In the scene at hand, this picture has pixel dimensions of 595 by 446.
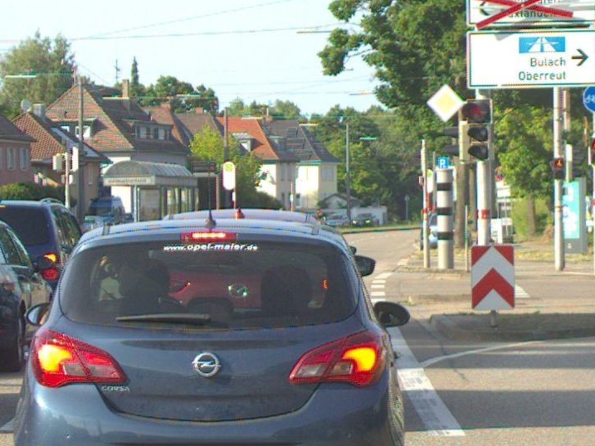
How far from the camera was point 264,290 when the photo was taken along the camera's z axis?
12.0 metres

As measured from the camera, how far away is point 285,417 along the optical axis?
1192cm

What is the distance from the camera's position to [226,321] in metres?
11.9

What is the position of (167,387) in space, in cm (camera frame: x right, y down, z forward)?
(-55, 69, 1189)

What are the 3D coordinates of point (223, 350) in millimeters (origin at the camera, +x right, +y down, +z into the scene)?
(-308, 529, 11886)

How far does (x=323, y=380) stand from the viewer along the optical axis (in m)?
12.0

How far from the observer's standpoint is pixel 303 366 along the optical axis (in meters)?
11.9

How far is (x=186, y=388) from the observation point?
39.0 ft

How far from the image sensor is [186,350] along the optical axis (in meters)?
12.0

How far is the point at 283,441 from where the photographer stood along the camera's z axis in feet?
38.9

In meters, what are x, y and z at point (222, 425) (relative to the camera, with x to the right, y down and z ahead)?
(-0.31, 0.84, 11.88)

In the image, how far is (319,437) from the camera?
11849mm
